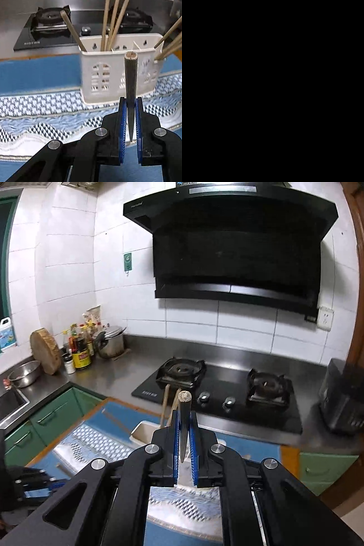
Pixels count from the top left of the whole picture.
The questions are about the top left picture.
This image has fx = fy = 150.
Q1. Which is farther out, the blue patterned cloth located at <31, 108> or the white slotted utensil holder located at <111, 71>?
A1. The blue patterned cloth

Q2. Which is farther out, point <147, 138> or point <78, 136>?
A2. Point <78, 136>

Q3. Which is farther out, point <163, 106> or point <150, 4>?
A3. Point <150, 4>

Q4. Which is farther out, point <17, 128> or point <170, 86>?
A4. Point <170, 86>

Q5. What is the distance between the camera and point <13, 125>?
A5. Approximately 314 millimeters

